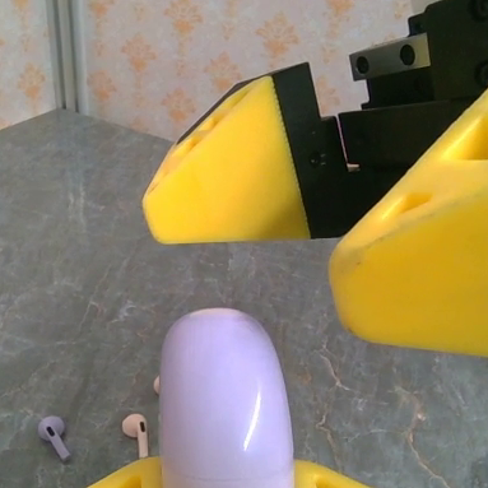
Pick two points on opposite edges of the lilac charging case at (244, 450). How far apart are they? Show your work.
Actual size: about 1.9 cm
Endpoints: (160, 456), (291, 447)
Size in the image = sqrt((291 - 160)^2 + (456 - 447)^2) = 131 px
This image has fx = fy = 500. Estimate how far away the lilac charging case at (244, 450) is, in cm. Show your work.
Depth = focal length * actual size / size in the image = 500 * 1.9 / 131 = 7.3 cm
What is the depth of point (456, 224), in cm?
6.4
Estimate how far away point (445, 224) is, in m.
0.06
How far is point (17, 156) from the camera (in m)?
0.65
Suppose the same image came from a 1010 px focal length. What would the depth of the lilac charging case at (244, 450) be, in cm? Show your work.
Depth = focal length * actual size / size in the image = 1010 * 1.9 / 131 = 14.6 cm
